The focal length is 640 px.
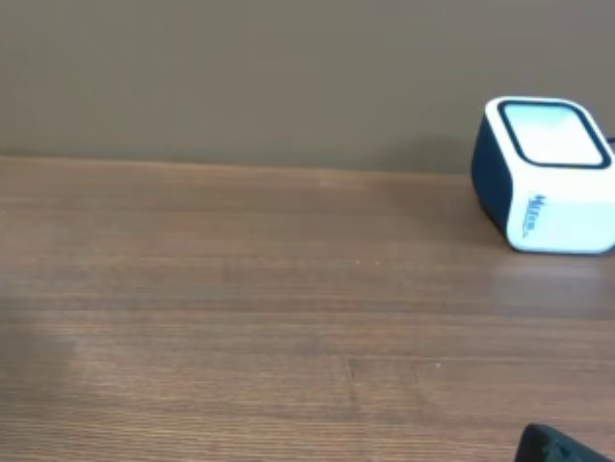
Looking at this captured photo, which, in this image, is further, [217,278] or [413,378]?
[217,278]

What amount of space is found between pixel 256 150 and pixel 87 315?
28.9cm

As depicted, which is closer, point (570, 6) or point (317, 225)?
point (317, 225)

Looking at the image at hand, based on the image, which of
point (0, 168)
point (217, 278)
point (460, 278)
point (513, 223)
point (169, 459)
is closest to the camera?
point (169, 459)

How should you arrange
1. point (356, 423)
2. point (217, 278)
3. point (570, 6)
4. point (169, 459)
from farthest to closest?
point (570, 6), point (217, 278), point (356, 423), point (169, 459)

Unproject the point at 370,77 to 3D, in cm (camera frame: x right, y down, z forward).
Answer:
(5.5, -14.1, 60.9)

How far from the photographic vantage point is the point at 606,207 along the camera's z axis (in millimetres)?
512

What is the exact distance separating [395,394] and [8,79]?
44.9 centimetres

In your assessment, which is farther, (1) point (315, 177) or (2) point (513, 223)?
(1) point (315, 177)

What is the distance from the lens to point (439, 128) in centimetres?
64.0

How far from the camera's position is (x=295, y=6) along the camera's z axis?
0.569 m

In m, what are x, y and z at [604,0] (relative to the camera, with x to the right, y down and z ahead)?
(0.251, -0.198, 0.600)

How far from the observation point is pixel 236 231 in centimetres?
50.6

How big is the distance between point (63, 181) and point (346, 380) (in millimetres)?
324

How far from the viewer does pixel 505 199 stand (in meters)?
0.523

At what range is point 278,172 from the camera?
614 millimetres

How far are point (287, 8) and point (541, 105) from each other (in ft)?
0.748

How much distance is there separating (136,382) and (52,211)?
0.712 feet

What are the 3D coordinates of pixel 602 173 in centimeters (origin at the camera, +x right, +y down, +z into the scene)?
(21.5, -4.2, 51.7)

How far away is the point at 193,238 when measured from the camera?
486mm

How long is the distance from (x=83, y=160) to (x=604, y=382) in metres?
0.457

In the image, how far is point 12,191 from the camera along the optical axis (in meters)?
0.521

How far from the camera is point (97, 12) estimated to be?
54.7cm
